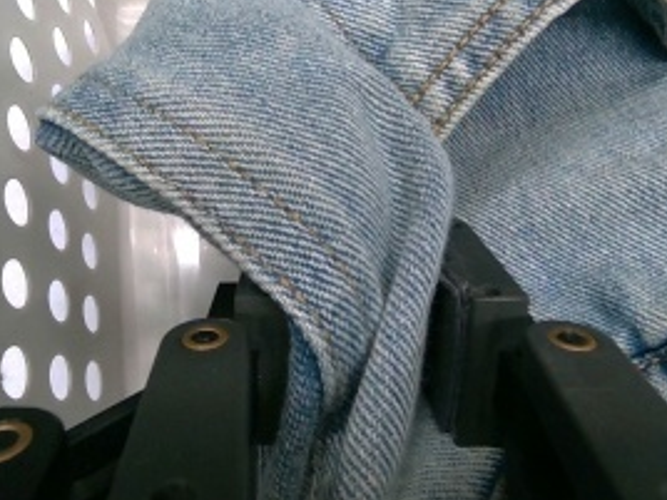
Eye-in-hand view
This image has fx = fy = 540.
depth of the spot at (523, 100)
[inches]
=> ~4.5 in
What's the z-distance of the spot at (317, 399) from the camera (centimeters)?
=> ~8.2 cm
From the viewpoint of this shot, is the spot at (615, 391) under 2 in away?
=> nope
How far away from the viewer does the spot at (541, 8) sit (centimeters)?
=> ~8.2 cm
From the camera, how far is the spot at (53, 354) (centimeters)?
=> ~10.3 cm
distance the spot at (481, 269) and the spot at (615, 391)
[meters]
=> ~0.028 m
